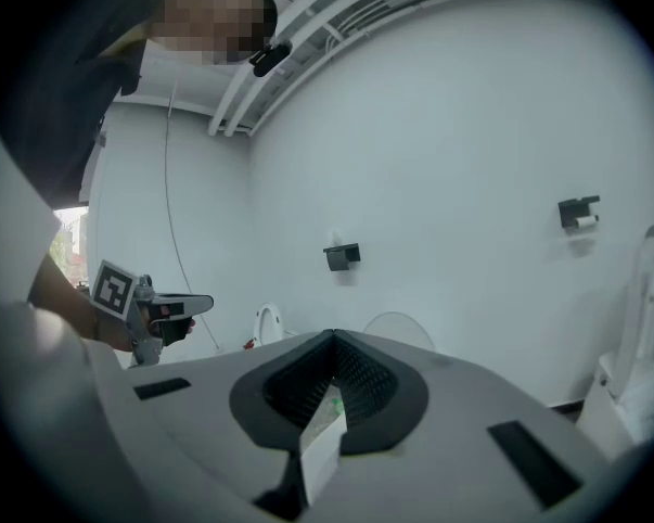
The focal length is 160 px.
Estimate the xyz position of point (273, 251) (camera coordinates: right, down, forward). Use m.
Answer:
(-0.507, -0.095, 1.519)

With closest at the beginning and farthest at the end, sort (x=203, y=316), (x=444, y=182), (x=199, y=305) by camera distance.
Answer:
(x=199, y=305)
(x=444, y=182)
(x=203, y=316)

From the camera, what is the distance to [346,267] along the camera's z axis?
0.866 meters

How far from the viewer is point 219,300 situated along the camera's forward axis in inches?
54.74

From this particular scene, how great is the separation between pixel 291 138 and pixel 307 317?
5.041ft

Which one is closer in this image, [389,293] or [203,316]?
[389,293]

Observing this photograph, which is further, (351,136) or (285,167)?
(285,167)

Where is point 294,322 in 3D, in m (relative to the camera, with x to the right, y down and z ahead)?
(-0.296, 0.558, 1.435)

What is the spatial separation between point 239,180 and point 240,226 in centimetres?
56.2

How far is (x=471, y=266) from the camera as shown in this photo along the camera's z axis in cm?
55.4

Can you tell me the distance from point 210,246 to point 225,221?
29.9 cm

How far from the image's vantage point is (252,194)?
1.732 m

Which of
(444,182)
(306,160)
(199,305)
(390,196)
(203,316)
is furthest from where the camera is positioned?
(203,316)

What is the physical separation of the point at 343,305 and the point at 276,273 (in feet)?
2.590

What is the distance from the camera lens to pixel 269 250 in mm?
1574

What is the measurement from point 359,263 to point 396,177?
1.646 feet

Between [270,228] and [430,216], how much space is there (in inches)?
52.66

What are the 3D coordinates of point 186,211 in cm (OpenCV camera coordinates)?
(-133.3, -45.2, 123.0)

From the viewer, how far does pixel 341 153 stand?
90.1 centimetres

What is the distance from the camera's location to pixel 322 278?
113.4 centimetres

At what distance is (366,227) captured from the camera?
86.9 centimetres

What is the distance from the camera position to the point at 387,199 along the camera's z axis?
30.06 inches

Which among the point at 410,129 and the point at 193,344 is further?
the point at 193,344
